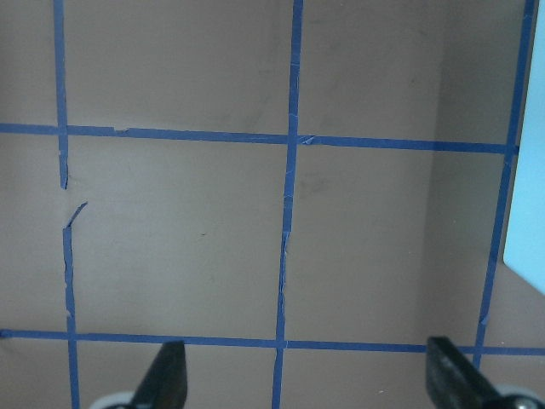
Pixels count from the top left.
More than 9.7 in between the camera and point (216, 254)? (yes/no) yes
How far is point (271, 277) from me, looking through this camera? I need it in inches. About 18.1 in.
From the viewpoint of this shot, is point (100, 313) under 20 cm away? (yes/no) no
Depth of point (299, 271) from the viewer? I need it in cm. The camera is 45.8 cm from point (299, 271).
